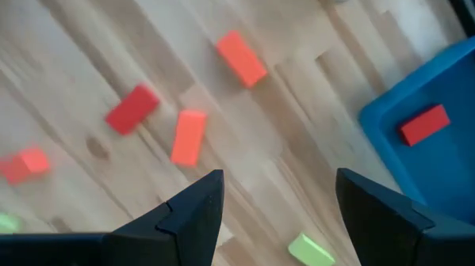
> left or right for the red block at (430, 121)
I'm going with right.
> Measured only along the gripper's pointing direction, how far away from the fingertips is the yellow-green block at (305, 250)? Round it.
Something like 7 inches.
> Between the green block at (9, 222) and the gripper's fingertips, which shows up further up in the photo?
In the photo, the gripper's fingertips appear further up.
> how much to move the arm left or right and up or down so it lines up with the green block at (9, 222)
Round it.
Shift 13 inches left and 6 inches down.
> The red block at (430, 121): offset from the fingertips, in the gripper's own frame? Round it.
Measured from the fingertips in the tool frame, the red block at (430, 121) lies 8 inches right, 2 inches down and 9 inches forward.
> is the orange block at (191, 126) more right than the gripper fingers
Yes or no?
No
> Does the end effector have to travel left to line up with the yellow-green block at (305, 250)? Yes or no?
No
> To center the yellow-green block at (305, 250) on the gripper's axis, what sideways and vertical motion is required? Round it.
The gripper should go 2 inches right and 9 inches down.
